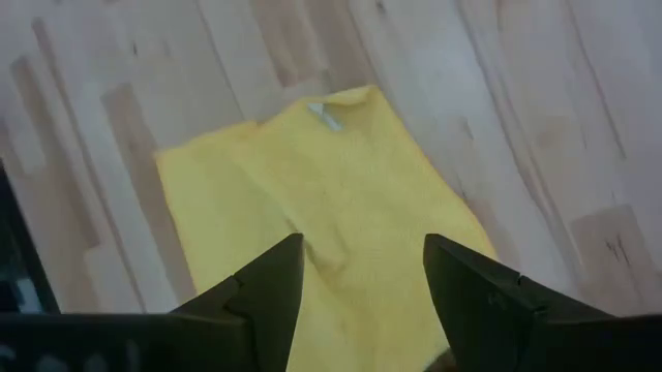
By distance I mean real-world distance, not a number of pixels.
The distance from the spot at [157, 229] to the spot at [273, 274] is 30.1 centimeters.
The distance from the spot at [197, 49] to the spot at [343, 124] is 15.6 centimeters.
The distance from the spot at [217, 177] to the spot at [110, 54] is 16.6 centimeters.
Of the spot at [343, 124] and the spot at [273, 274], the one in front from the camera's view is the spot at [273, 274].
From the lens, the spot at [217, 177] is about 31.0 centimeters away.
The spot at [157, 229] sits 32.9 centimeters from the camera.
